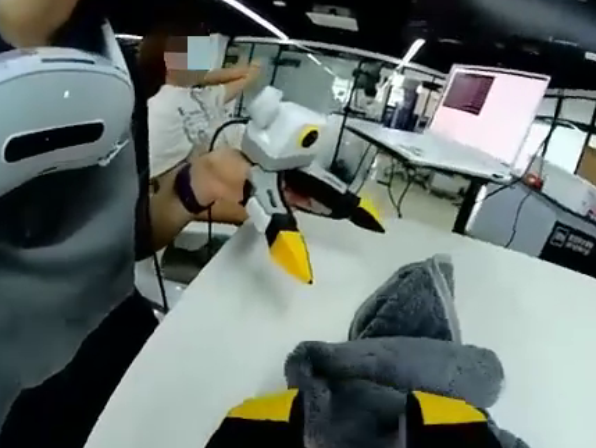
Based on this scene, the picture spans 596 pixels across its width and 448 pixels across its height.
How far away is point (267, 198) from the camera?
27.6 centimetres

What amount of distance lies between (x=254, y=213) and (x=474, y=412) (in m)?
0.23

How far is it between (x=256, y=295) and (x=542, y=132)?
18.434ft

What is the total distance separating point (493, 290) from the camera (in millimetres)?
335

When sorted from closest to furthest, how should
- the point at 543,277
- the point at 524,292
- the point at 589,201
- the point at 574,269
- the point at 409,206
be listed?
the point at 524,292 → the point at 543,277 → the point at 589,201 → the point at 574,269 → the point at 409,206

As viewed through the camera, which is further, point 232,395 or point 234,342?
point 234,342

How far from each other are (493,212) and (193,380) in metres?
2.66

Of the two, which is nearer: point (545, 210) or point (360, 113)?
point (545, 210)

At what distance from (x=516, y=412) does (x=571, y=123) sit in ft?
16.55

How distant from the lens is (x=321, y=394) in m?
0.13

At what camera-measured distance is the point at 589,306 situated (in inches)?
12.50

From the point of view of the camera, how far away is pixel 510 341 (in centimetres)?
24.2

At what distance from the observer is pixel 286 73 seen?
5635 mm

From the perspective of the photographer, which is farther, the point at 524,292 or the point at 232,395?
the point at 524,292

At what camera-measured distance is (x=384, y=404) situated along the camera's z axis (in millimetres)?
116

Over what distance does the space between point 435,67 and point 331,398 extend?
247.63 inches

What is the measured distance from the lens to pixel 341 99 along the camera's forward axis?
5.46 meters

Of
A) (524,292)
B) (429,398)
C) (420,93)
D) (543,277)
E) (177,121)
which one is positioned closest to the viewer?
(429,398)

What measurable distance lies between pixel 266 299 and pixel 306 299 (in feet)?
0.13

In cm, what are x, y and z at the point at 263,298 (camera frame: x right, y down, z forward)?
(-3.4, 7.0, 27.3)

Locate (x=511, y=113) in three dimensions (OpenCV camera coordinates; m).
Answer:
(0.424, -0.248, 0.459)

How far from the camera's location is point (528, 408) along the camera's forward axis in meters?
0.16

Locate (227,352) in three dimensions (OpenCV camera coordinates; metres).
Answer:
(-0.058, 0.097, 0.209)
